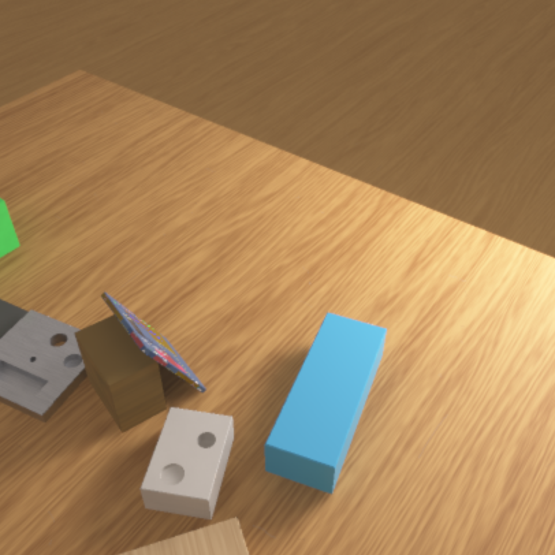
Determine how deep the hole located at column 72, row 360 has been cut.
0.006 m.
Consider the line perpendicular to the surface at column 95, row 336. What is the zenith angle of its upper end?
0 degrees.
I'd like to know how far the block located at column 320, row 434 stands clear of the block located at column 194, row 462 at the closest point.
0.027 m.
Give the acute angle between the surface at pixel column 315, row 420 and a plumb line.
90 degrees.
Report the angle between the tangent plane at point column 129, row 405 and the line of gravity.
0 degrees.
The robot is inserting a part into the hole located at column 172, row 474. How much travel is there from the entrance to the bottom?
0.003 m.
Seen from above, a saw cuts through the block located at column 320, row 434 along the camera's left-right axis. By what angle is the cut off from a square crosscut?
21 degrees.
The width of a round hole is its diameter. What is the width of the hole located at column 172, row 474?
0.015 m.
